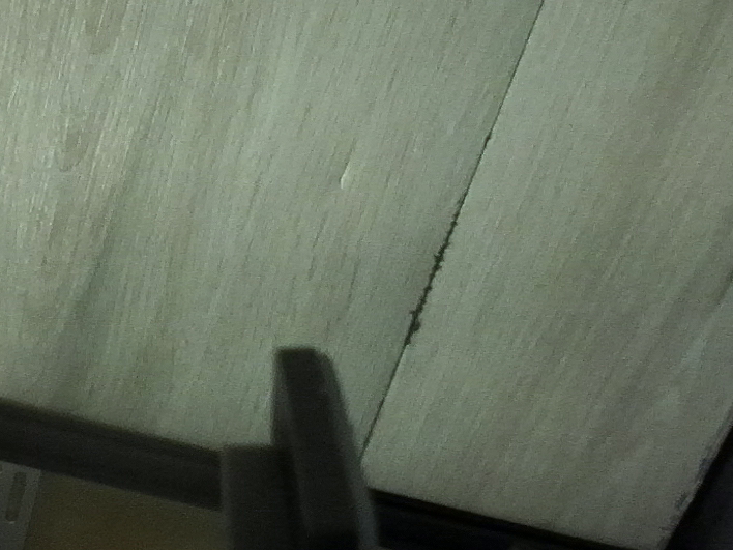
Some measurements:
measured depth of the spot at pixel (634, 143) (cm):
49.4
viewer distance to the spot at pixel (82, 360) (cm):
50.4
the spot at pixel (303, 149) range from camera (cm):
47.8
estimated depth of the spot at pixel (98, 91) (cm):
45.8
spatial distance the spot at pixel (565, 333) to the spot at pixel (82, 360) (cm):
22.1
distance camera to the spot at pixel (69, 315) (cm):
49.4
the spot at pixel (317, 282) observed depth (cm):
50.2
